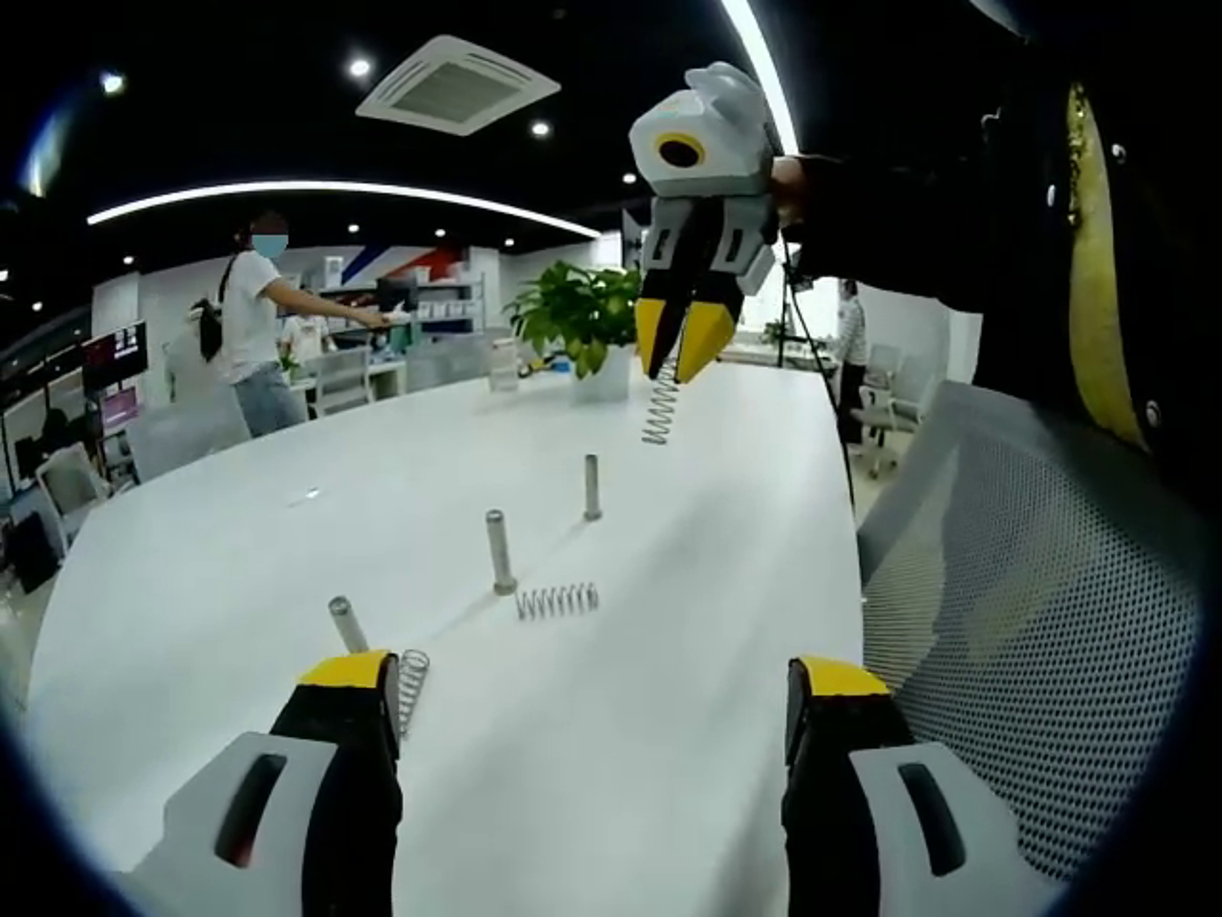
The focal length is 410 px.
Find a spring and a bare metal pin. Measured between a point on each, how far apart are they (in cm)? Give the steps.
Spring: pixel (558, 600), depth: about 25.3 cm
Bare metal pin: pixel (592, 459), depth: about 35.0 cm
Gap in the image plane: about 9.7 cm
Depth gap = 35.0 - 25.3 = 9.7 cm
Straight-line distance = sqrt(gap in the image plane^2 + depth gap^2) = sqrt(9.7^2 + 9.7^2) = 13.7 cm
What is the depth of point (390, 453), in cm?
57.7
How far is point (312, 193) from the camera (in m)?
2.953
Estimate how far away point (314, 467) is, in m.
0.523
